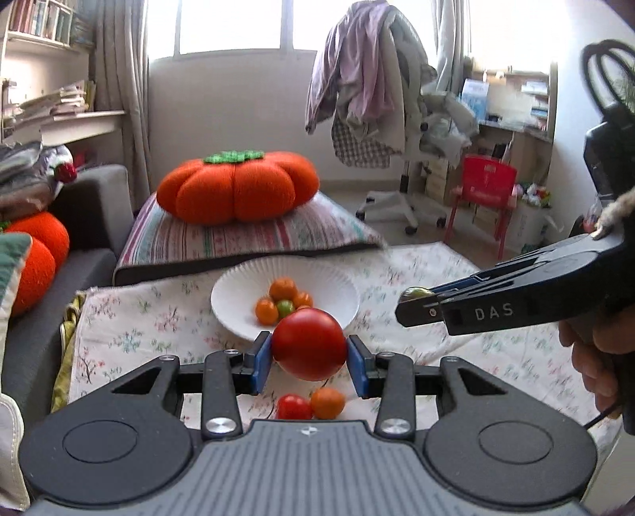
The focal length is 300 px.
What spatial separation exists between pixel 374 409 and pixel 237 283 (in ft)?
0.904

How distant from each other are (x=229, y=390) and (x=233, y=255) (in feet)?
1.536

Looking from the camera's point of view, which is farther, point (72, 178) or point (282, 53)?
point (282, 53)

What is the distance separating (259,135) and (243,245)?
1.657 m

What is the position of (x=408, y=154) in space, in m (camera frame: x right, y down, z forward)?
(0.481, -0.561, 1.286)

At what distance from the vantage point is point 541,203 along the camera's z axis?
47.88 inches

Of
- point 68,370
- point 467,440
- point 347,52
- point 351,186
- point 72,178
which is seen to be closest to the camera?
point 467,440

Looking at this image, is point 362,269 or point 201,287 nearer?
point 201,287

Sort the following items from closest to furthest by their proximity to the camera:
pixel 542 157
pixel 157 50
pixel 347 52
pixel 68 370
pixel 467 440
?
pixel 467 440 → pixel 68 370 → pixel 347 52 → pixel 542 157 → pixel 157 50

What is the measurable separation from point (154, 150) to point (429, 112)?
1751 millimetres

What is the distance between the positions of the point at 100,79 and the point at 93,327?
195.1 cm

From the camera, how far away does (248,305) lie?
0.431m

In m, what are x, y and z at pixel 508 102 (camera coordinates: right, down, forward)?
(1.389, -1.177, 1.450)

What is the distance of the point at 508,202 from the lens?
4.091 feet

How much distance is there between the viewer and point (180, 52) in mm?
1461

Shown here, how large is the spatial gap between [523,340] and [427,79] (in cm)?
128.4

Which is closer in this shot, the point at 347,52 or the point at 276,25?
the point at 347,52

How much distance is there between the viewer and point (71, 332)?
0.329 m

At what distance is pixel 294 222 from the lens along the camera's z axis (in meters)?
0.602

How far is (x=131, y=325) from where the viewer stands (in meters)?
0.382

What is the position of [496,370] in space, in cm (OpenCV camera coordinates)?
(26.4, 13.9, 33.8)

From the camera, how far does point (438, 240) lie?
1494 mm

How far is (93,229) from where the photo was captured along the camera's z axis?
53.2cm
